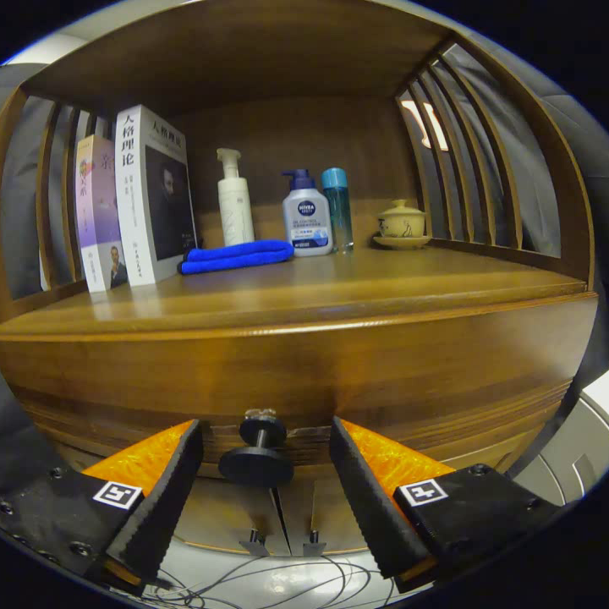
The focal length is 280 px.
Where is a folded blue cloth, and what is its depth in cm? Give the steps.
Location: (238, 255)
Edges: (182, 263), (293, 248)
Apparent span = sqrt((293 - 182)**2 + (263 - 248)**2) = 112 px
Real span ~ 13.3 cm
Distance = focal length * real span / apparent span = 280 * 13.3 / 112 = 33.2 cm
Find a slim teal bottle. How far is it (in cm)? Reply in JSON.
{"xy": [337, 207], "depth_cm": 34.8}
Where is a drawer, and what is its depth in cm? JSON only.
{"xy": [297, 381], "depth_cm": 13.5}
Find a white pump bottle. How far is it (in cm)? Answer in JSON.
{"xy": [234, 199], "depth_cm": 34.6}
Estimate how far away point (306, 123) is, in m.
0.382
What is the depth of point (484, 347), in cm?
12.0
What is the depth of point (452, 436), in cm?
13.9
